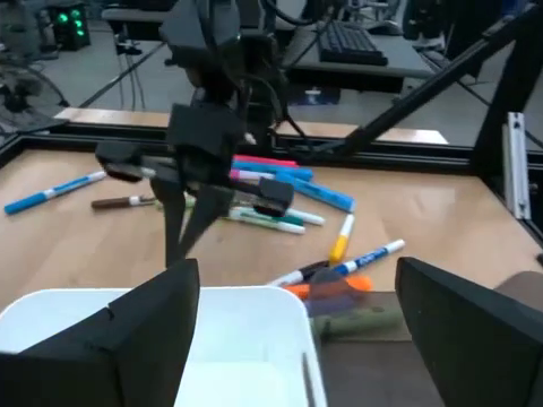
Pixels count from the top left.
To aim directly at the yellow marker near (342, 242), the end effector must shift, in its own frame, down.
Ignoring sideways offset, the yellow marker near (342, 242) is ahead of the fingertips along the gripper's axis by 27.9 cm.
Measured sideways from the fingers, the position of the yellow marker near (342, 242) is 8.0 cm right.
